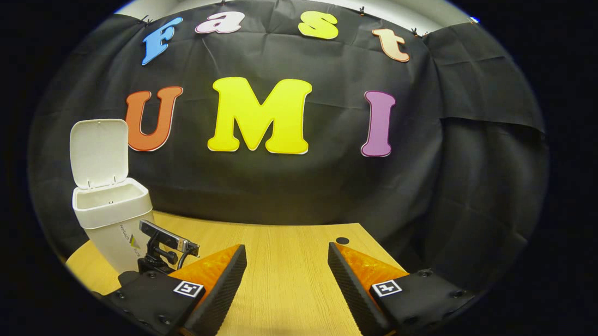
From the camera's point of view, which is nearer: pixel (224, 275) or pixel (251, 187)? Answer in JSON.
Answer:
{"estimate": "pixel (224, 275)"}
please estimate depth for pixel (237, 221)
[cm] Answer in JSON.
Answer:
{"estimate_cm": 65.5}
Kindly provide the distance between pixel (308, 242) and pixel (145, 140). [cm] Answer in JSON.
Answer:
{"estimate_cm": 81.0}
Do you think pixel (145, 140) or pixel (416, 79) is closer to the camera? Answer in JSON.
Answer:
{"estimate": "pixel (145, 140)"}
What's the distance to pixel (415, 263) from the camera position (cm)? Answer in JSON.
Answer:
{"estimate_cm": 65.1}
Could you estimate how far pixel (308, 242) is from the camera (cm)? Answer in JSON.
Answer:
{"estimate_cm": 59.3}
